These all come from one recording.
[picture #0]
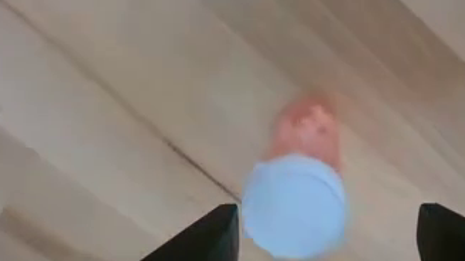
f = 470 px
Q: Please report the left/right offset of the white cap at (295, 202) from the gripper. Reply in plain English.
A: The off-center distance of the white cap at (295, 202) from the gripper centerline is 0.4 inches to the left.
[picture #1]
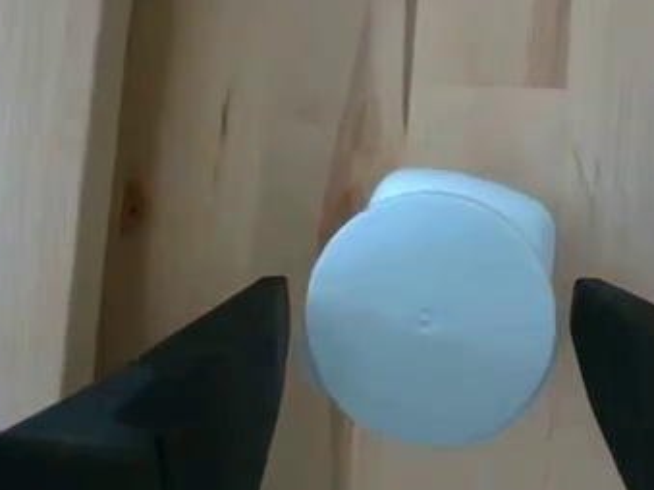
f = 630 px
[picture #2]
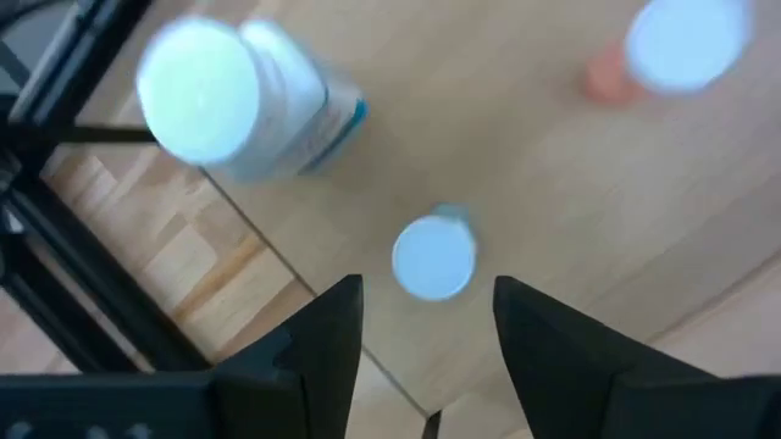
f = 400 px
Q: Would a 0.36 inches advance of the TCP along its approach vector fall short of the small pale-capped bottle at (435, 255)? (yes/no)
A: Yes
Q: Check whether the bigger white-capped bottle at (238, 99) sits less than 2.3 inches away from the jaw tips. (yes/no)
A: No
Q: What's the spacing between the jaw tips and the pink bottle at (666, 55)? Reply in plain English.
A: The separation between the fingertips and the pink bottle at (666, 55) measures 3.6 inches.
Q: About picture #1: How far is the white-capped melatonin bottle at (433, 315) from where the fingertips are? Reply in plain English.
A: Distance from the claw tips to the white-capped melatonin bottle at (433, 315) is estimated at 0.3 inches.
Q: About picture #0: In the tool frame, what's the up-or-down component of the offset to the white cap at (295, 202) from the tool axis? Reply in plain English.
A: To line the gripper up with the white cap at (295, 202) in its own frame, it must move 0.1 inches up.
